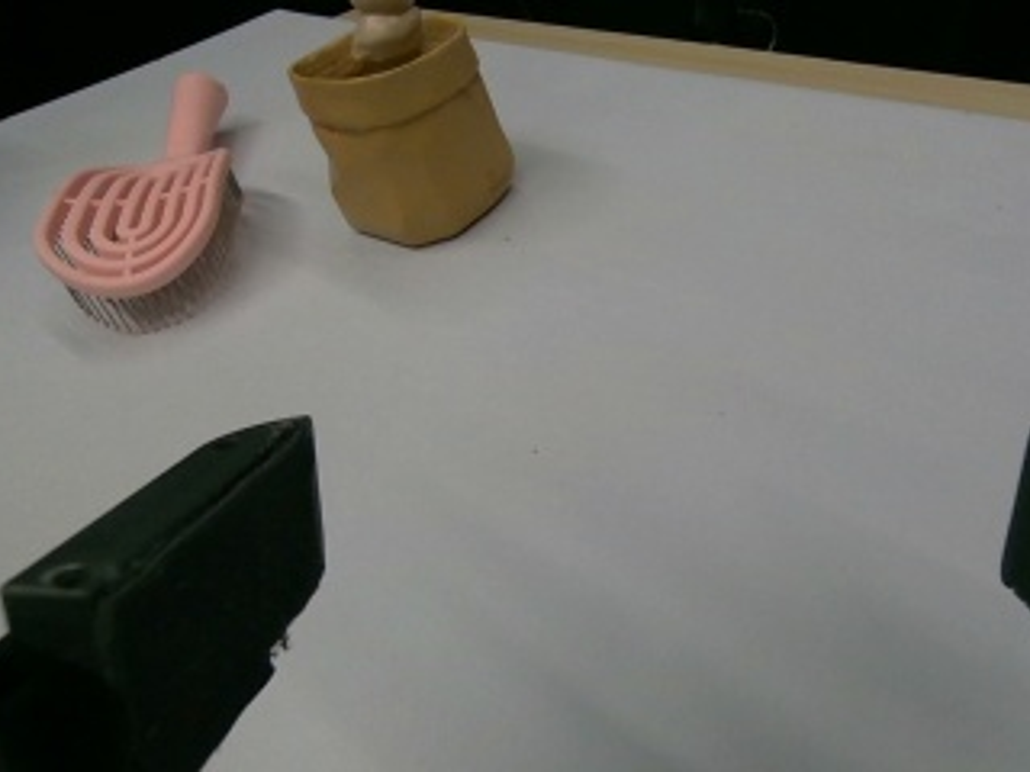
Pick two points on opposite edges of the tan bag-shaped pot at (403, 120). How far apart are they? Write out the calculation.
Real size ≈ 7.4 cm
Opposite edges: (331, 161), (491, 102)
Size in pixels = √((491 − 331)² + (161 − 102)²) = 171 px
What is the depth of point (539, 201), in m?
0.333
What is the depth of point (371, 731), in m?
0.167
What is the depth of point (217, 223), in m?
0.323
